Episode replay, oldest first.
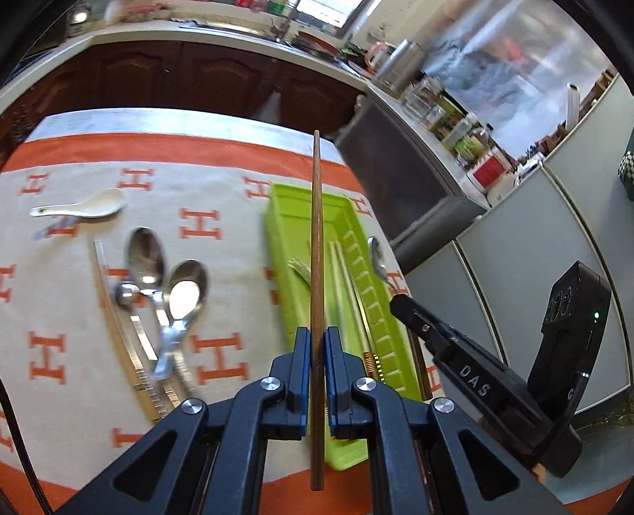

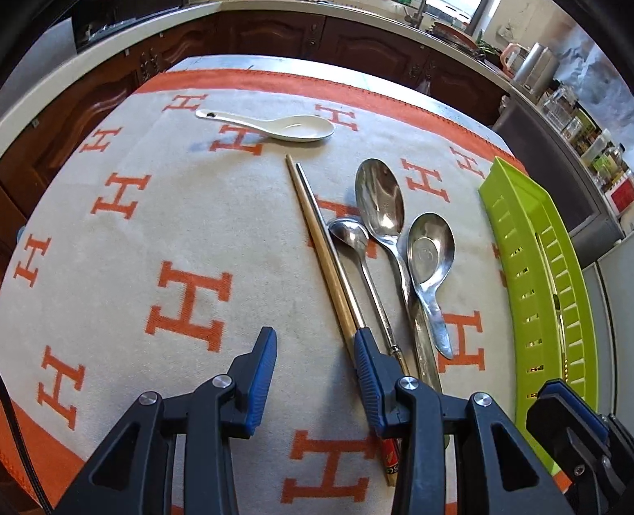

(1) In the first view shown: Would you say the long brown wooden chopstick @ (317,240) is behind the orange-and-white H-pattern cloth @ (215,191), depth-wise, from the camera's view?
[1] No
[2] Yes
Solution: [1] No
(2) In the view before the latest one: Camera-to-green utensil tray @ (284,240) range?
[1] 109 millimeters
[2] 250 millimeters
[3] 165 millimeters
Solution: [2] 250 millimeters
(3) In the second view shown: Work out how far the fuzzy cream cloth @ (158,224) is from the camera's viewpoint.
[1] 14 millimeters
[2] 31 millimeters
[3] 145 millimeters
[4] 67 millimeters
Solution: [3] 145 millimeters
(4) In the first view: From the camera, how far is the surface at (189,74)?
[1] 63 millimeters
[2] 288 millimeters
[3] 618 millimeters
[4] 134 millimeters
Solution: [3] 618 millimeters
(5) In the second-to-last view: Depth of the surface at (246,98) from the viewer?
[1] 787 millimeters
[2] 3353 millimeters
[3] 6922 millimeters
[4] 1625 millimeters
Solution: [1] 787 millimeters
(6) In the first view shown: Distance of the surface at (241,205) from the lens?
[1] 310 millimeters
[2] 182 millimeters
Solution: [1] 310 millimeters
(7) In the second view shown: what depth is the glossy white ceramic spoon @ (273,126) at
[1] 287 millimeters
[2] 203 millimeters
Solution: [2] 203 millimeters
